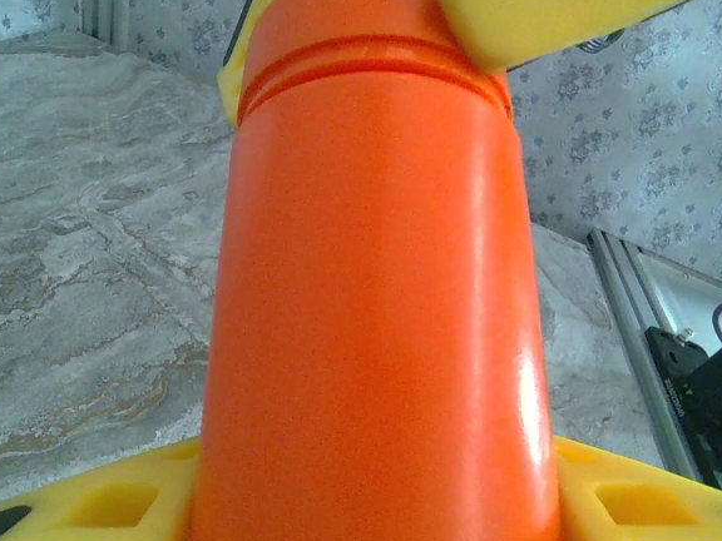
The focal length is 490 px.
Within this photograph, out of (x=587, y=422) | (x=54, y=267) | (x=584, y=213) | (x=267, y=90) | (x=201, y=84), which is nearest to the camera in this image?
(x=267, y=90)

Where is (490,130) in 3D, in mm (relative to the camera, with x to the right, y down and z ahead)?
(19, -21, 73)

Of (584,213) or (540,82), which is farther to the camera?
(584,213)

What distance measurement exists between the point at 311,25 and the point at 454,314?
0.047m

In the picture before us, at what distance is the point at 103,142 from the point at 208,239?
6.08 inches

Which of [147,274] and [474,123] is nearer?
[474,123]

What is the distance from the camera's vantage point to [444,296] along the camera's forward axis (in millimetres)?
60

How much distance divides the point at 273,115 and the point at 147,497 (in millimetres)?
57

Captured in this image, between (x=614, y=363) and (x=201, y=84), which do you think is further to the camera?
(x=201, y=84)

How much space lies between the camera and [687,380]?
452 millimetres

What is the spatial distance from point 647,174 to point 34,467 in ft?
2.351

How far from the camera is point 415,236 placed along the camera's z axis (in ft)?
0.202

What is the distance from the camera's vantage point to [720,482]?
37.2cm

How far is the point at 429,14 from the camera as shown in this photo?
0.235 ft

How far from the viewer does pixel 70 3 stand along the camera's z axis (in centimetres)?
60.6

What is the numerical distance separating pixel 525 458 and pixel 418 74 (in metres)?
0.054

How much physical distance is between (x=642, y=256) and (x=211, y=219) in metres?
0.583

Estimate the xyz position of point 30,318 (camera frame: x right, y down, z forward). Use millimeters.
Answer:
(-194, 28, 289)

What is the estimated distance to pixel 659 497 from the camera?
0.064 metres

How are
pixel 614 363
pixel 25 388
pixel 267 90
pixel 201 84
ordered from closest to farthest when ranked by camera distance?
pixel 267 90, pixel 25 388, pixel 614 363, pixel 201 84

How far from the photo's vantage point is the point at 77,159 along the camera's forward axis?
417mm

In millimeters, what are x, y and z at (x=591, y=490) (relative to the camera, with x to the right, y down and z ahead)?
(31, 29, 64)

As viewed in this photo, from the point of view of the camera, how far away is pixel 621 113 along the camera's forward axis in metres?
0.614
